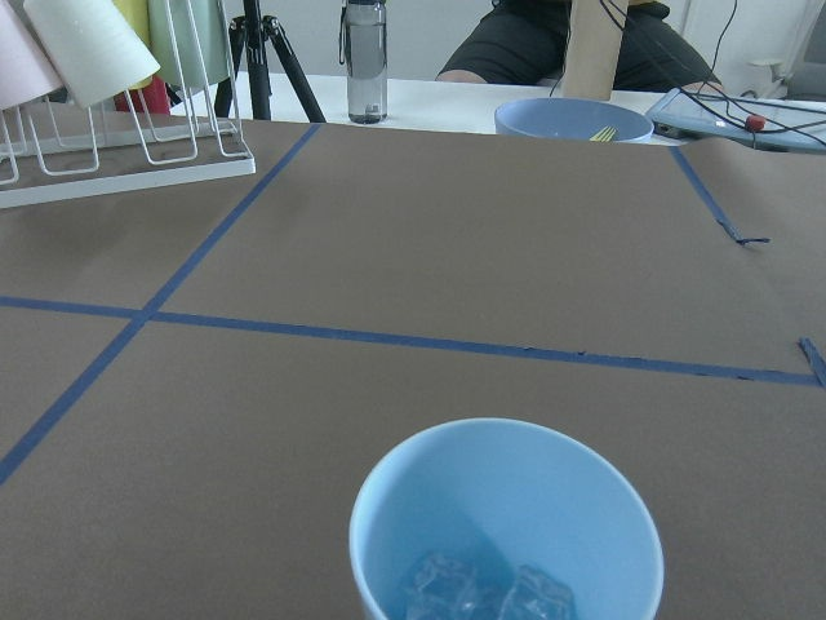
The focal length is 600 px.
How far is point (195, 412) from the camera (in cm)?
30.3
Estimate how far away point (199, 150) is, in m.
0.606
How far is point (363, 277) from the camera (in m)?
0.418
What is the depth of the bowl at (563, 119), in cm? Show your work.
Actual size: about 19.9 cm
Opposite edges: (494, 114), (652, 123)
Apparent size = sqrt((652 - 494)^2 + (123 - 114)^2) = 158 px
Distance = focal length * actual size / apparent size = 600 * 19.9 / 158 = 75.6 cm
